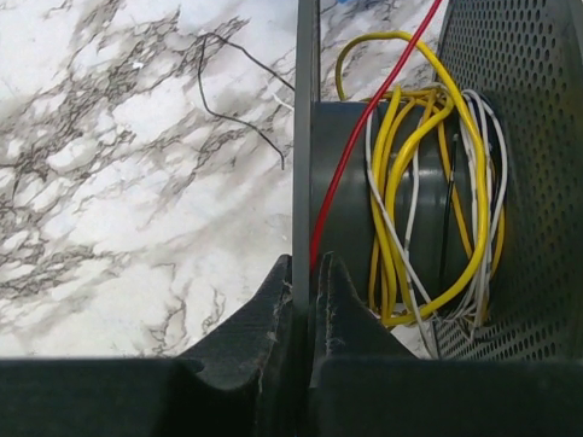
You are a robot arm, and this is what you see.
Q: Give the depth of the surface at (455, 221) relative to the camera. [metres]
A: 0.154
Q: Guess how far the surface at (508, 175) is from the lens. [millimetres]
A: 142
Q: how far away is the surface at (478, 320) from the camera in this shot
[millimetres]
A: 152
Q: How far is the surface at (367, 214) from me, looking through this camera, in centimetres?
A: 16.0
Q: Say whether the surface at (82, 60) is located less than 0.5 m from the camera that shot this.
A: yes
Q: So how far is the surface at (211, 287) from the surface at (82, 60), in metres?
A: 0.209
